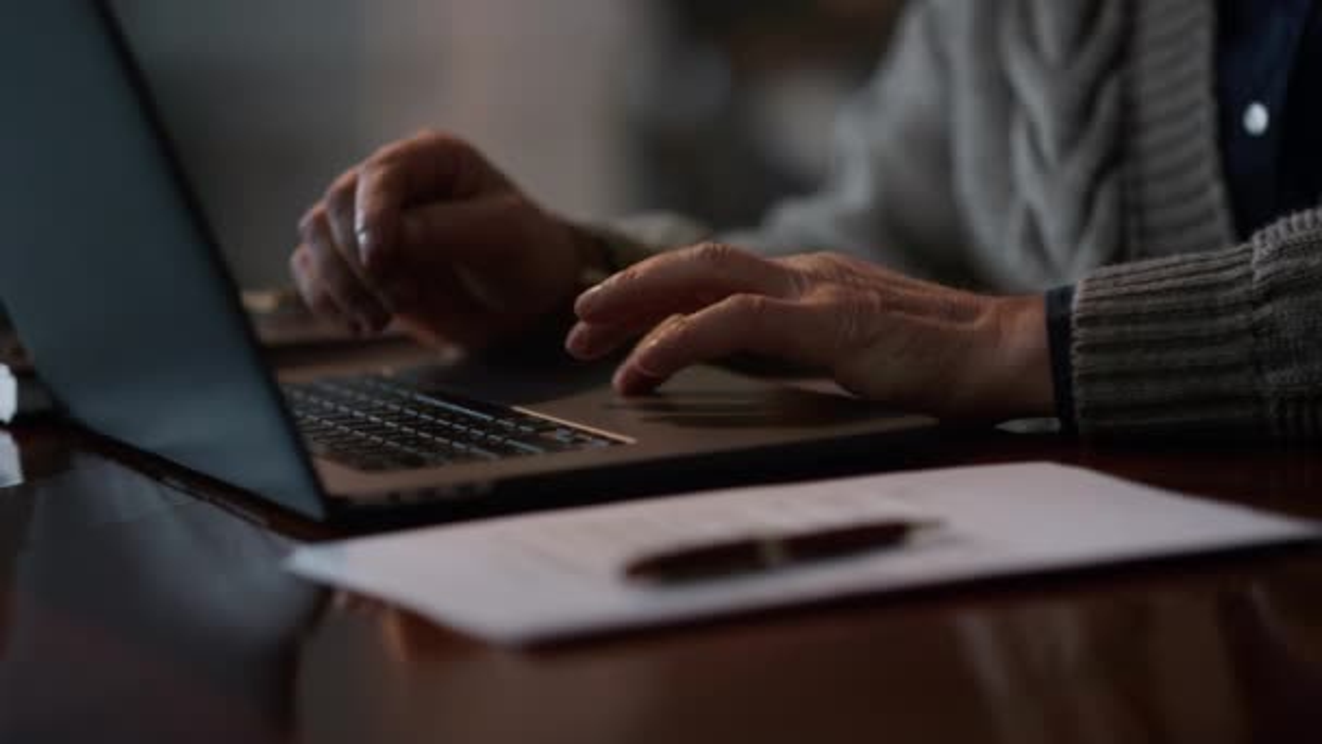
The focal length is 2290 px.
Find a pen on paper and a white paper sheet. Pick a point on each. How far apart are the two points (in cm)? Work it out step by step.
Pen on paper: pixel (770, 551), depth ≈ 74.2 cm
White paper sheet: pixel (603, 542), depth ≈ 75.7 cm
Gap across the image ≈ 5.5 cm
Depth gap = 75.7 - 74.2 = 1.5 cm
Straight-line distance = √(gap across the image² + depth gap²) = √(5.5² + 1.5²) = 5.7 cm
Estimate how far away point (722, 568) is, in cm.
73.9
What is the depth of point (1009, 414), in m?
1.03
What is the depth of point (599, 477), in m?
0.87
